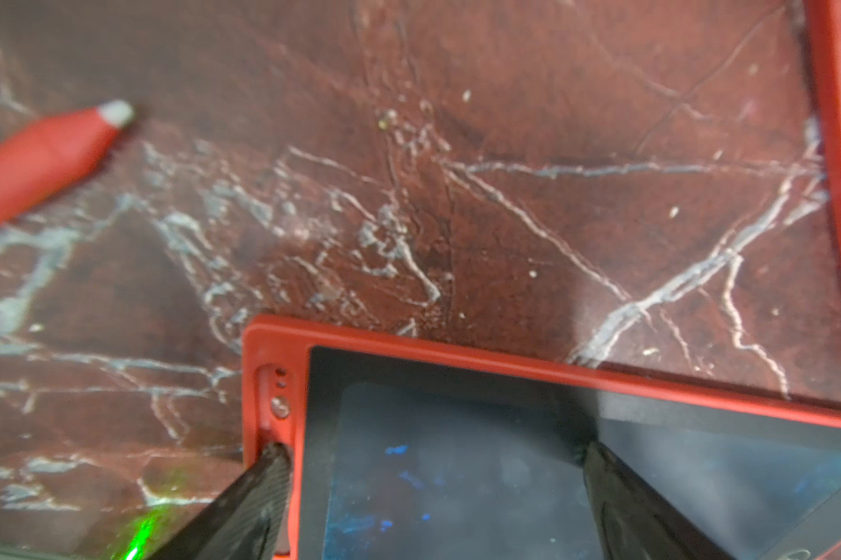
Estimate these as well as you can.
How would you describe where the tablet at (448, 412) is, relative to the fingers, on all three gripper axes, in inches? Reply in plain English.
Your fingertips get to the tablet at (448, 412) if you move the hand 0.1 inches right, 0.8 inches up and 0.1 inches back.

